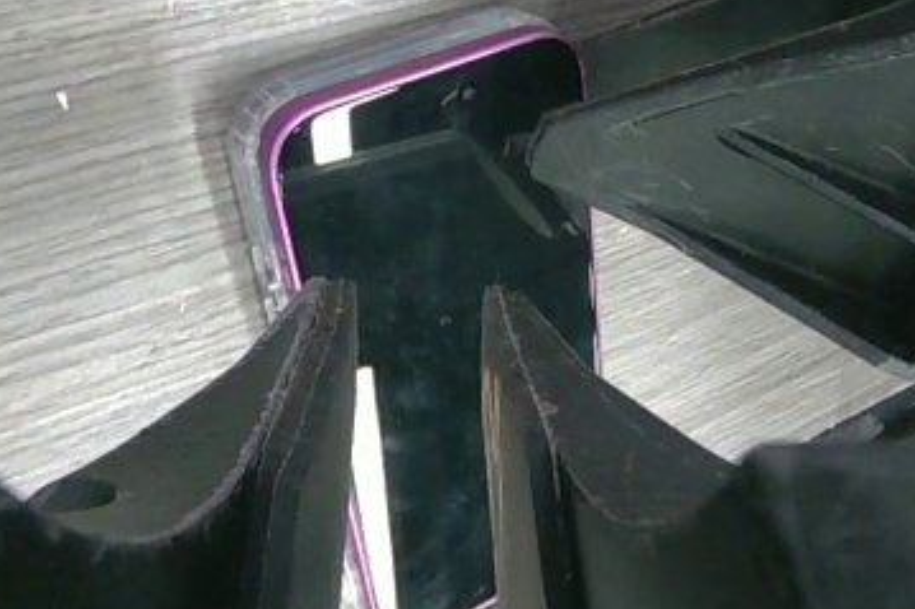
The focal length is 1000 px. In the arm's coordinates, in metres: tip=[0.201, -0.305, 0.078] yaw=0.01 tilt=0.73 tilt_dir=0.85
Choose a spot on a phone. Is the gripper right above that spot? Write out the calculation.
Phone: at (381, 177)
Going straight down, the gripper lands at: (283, 207)
Error right in the picture ≈ 0.021 m
Error up in the picture ≈ 0.003 m
Picture right, in the arm's axes = (cos(yaw), sin(yaw)) = (cos(0.01), sin(0.01)) = (1.000, 0.010)
Picture up, in the arm's axes = (-sin(yaw), cos(yaw)) = (-0.010, 1.000)
Move = error right × picture right + error up × picture up = 0.021 × (1.000, 0.010) + 0.003 × (-0.010, 1.000) = (0.021, 0.003) m
New position = tip + move = (0.201, -0.305) + (0.021, 0.003) = (0.222, -0.302) m
Length of the move = √(0.021² + 0.003²) = 0.021 m
Lined up (within 0.02 m)? 0.021 ≥ 0.02, so no
